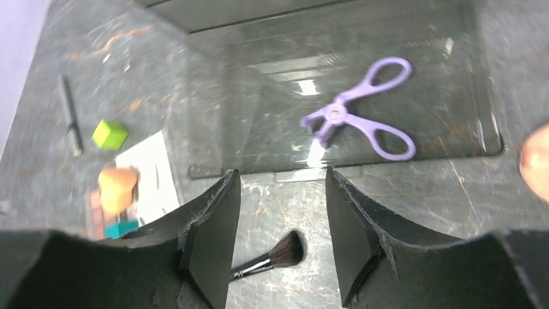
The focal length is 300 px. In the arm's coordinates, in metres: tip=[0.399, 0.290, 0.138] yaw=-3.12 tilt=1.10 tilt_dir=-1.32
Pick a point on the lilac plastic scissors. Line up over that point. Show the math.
Lilac plastic scissors: pixel (333, 113)
Spot straight below the gripper: (341, 183)
Gap right in the image ≈ 0.001 m
Gap up in the image ≈ 0.058 m
Image right, in the arm's axes = (cos(yaw), sin(yaw)) = (cos(-3.12), sin(-3.12)) = (-1.000, -0.022)
Image up, in the arm's axes = (-sin(yaw), cos(yaw)) = (0.022, -1.000)
Move = gap right × image right + gap up × image up = 0.001 × (-1.000, -0.022) + 0.058 × (0.022, -1.000) = (0.000, -0.058) m
New position = tip + move = (0.399, 0.290) + (0.000, -0.058) = (0.399, 0.232) m
Distance to move = √(0.000² + (-0.058)²) = 0.058 m
Lined up before moving (within 0.02 m)? 0.058 ≥ 0.02, so no
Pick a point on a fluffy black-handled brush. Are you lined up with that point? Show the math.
Fluffy black-handled brush: pixel (286, 254)
Spot straight below the gripper: (341, 183)
Gap right in the image ≈ -0.048 m
Gap up in the image ≈ -0.062 m
Image right, in the arm's axes = (cos(yaw), sin(yaw)) = (cos(-3.12), sin(-3.12)) = (-1.000, -0.022)
Image up, in the arm's axes = (-sin(yaw), cos(yaw)) = (0.022, -1.000)
Move = gap right × image right + gap up × image up = -0.048 × (-1.000, -0.022) + (-0.062) × (0.022, -1.000) = (0.047, 0.063) m
New position = tip + move = (0.399, 0.290) + (0.047, 0.063) = (0.446, 0.353) m
Distance to move = √(0.047² + 0.063²) = 0.079 m
Lined up (within 0.02 m)? 0.079 ≥ 0.02, so no
